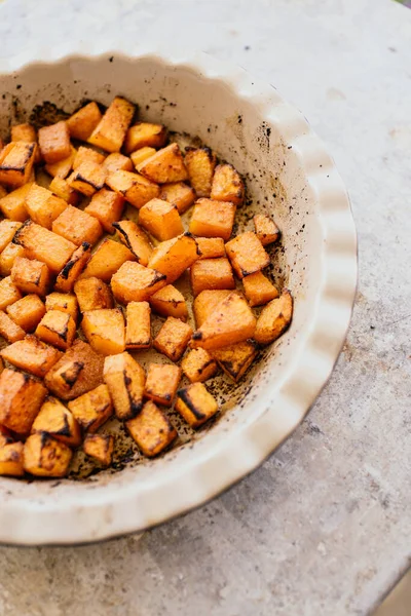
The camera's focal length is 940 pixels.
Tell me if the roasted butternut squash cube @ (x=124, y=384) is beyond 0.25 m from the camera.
yes

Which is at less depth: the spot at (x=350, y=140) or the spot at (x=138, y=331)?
the spot at (x=138, y=331)

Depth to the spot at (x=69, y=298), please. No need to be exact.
about 0.49 m

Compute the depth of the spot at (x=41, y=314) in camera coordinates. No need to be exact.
about 0.49 m

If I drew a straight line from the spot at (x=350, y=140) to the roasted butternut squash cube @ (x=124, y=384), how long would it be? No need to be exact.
about 0.22 m

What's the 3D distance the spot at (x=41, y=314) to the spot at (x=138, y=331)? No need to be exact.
about 0.06 m

